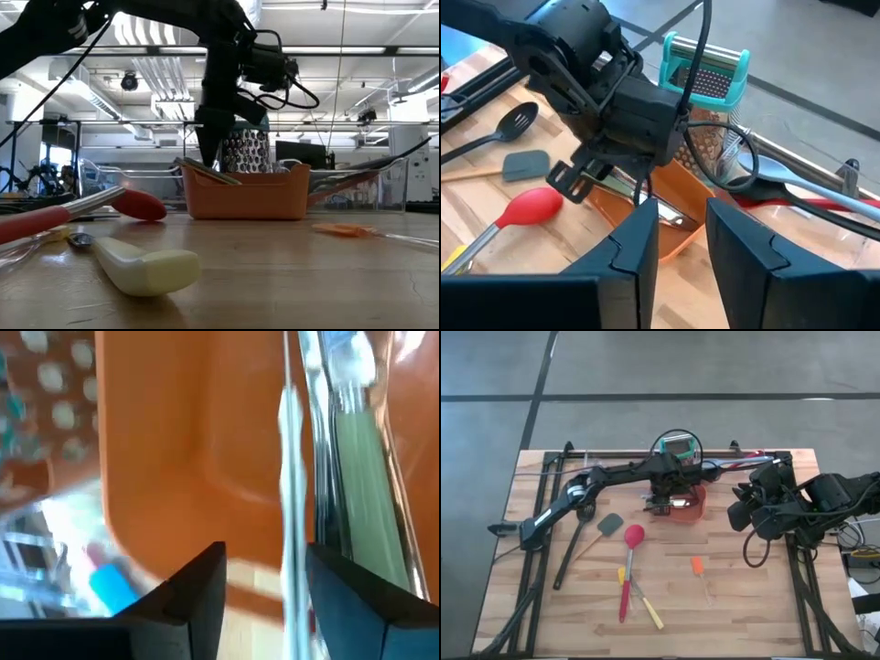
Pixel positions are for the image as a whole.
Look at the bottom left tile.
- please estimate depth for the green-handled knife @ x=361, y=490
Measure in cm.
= 10.3
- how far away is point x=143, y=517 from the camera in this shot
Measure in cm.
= 14.0
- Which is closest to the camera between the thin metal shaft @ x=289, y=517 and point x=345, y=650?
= point x=345, y=650
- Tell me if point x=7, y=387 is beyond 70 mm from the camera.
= yes
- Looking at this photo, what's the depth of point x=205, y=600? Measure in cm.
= 7.0
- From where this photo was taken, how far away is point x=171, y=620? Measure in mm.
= 57
